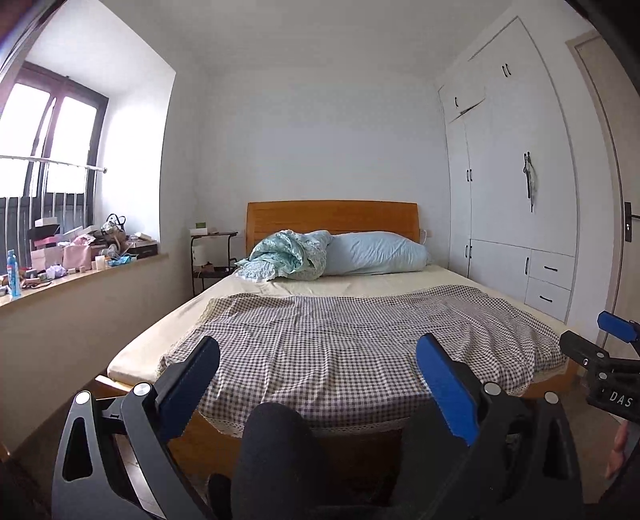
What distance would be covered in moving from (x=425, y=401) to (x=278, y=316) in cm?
63.3

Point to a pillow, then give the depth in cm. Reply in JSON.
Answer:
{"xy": [376, 252], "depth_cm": 175.6}

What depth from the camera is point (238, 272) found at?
67.22 inches

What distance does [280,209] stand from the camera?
235.9 cm

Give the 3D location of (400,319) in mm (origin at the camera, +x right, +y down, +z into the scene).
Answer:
(333, 198, 928)

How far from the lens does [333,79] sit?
2.19 m

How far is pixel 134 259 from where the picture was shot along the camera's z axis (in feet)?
4.49

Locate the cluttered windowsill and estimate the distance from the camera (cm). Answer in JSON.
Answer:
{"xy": [115, 264], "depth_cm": 118.8}

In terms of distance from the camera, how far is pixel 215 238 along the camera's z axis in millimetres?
2113

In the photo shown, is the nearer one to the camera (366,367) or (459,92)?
(366,367)

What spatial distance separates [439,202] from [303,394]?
2.59 meters

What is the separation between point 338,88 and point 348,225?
1615 millimetres

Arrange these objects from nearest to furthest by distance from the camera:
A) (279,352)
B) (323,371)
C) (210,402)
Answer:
(210,402) < (323,371) < (279,352)

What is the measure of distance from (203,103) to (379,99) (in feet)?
6.56

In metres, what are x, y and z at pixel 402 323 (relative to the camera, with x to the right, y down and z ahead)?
(0.332, 0.209, 0.894)

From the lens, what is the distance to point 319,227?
233.4cm

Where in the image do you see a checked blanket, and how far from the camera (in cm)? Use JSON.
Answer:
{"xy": [340, 340], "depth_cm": 73.8}

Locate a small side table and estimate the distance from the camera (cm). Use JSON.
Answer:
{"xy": [212, 256], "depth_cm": 214.4}

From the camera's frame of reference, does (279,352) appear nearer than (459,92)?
Yes

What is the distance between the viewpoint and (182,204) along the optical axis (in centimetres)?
203.9

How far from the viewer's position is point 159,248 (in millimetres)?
1716

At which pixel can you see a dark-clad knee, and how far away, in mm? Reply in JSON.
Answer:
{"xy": [280, 452], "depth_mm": 282}
